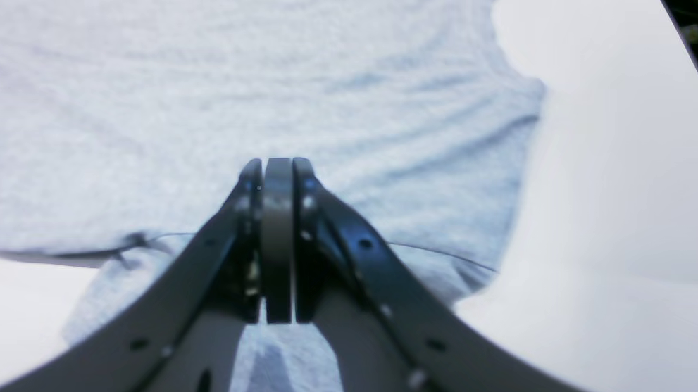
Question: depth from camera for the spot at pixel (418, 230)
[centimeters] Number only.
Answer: 24.7

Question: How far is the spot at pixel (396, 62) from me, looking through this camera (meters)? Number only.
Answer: 0.301

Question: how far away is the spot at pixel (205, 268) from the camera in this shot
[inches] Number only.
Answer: 2.9

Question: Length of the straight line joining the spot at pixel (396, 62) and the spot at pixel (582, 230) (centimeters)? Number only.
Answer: 17.4

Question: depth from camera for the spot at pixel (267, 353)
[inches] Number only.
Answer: 7.6

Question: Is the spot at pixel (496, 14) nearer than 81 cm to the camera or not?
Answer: Yes

